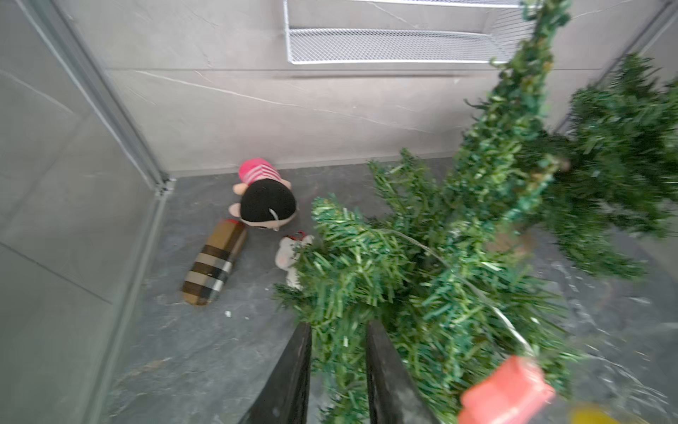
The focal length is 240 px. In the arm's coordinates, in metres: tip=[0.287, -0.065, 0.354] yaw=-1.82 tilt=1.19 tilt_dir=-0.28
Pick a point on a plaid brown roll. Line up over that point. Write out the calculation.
Plaid brown roll: pixel (215, 264)
Spot straight below the gripper: (320, 401)
Offset right in the picture ≈ -0.198 m
Offset up in the picture ≈ 0.180 m
Picture right, in the arm's axes = (cos(yaw), sin(yaw)) = (cos(-1.82), sin(-1.82)) = (-0.247, -0.969)
Picture up, in the arm's axes = (-sin(yaw), cos(yaw)) = (0.969, -0.247)
Move = offset right × picture right + offset up × picture up = -0.198 × (-0.247, -0.969) + 0.180 × (0.969, -0.247) = (0.223, 0.147) m
New position = tip + move = (0.287, -0.065) + (0.223, 0.147) = (0.510, 0.082) m
Length of the move = √(0.223² + 0.147²) = 0.267 m
Lined up before moving (within 0.02 m)? 0.267 ≥ 0.02, so no
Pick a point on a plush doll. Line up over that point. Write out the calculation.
Plush doll: pixel (266, 198)
Spot straight below the gripper: (320, 401)
Offset right in the picture ≈ -0.120 m
Offset up in the picture ≈ 0.286 m
Picture right, in the arm's axes = (cos(yaw), sin(yaw)) = (cos(-1.82), sin(-1.82)) = (-0.247, -0.969)
Picture up, in the arm's axes = (-sin(yaw), cos(yaw)) = (0.969, -0.247)
Move = offset right × picture right + offset up × picture up = -0.120 × (-0.247, -0.969) + 0.286 × (0.969, -0.247) = (0.307, 0.046) m
New position = tip + move = (0.287, -0.065) + (0.307, 0.046) = (0.594, -0.019) m
Length of the move = √(0.307² + 0.046²) = 0.310 m
Lined up before moving (within 0.02 m)? 0.310 ≥ 0.02, so no
